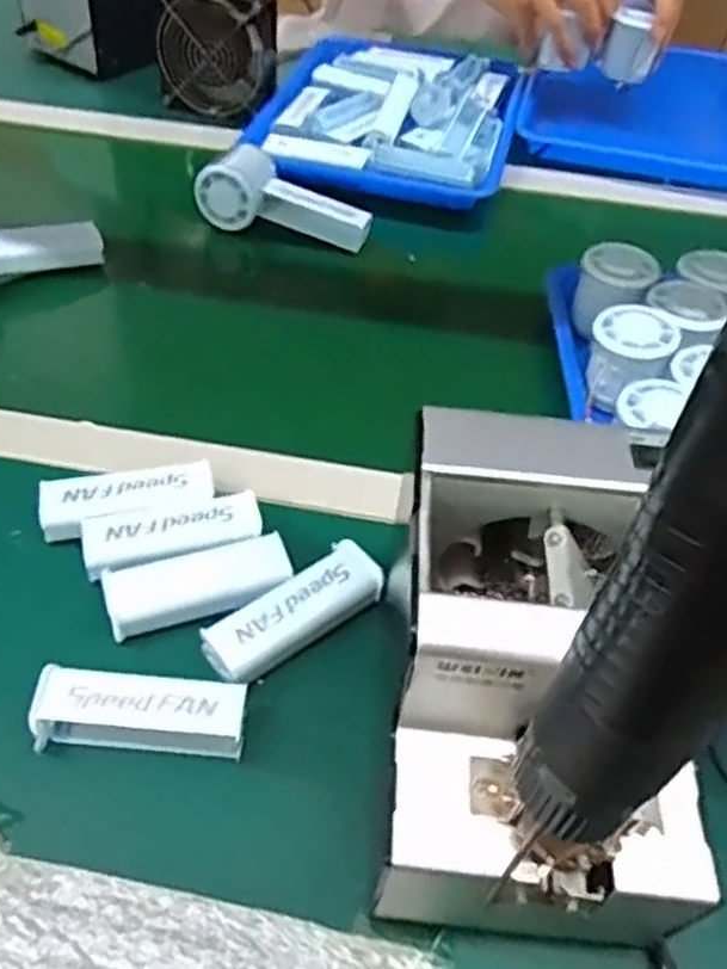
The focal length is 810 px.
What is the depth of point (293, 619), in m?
0.43
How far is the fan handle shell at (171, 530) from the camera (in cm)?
47.9
